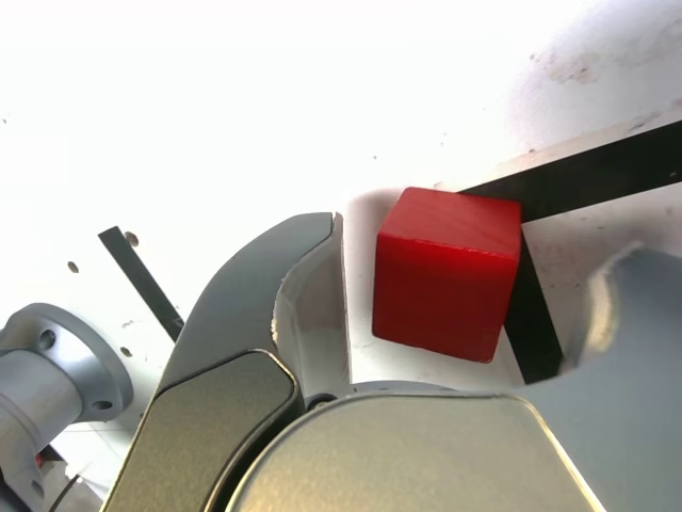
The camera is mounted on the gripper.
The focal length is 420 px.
[request] what is distance of the surface at (180, 320) to the camera
[reply] 0.244m.
[request] The strip @ (145, 278) or the red cube @ (447, 272): which one is nearer the camera?
[reply] The red cube.
[request] How far does the camera sit from the surface at (639, 24)?
[reply] 0.110m.
